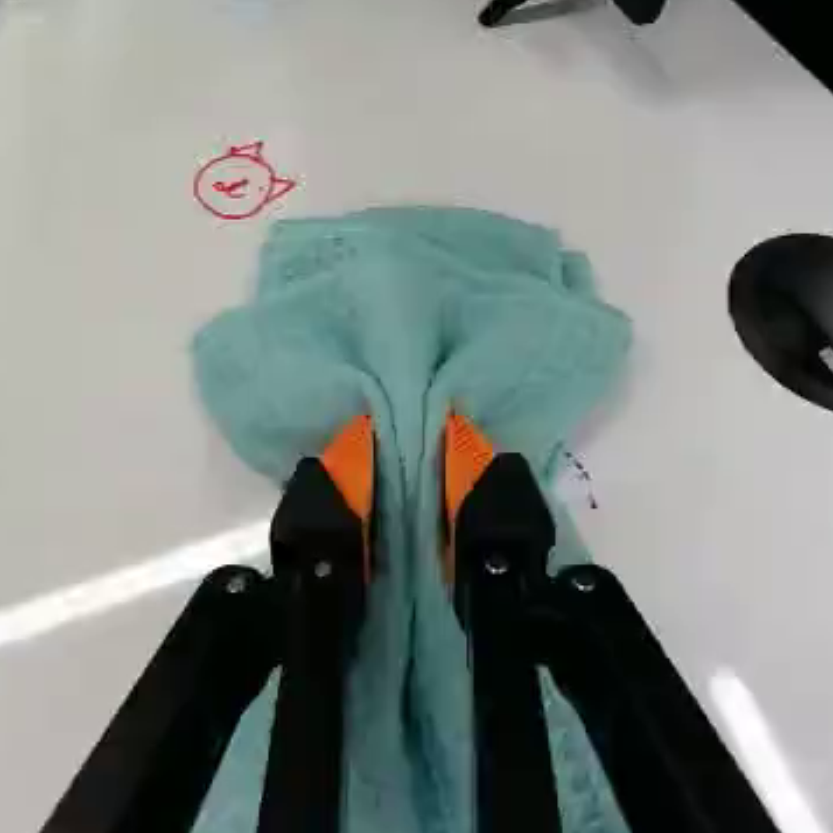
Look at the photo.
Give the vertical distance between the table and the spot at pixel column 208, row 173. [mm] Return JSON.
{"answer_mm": 0}
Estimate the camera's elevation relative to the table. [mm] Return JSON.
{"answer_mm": 211}
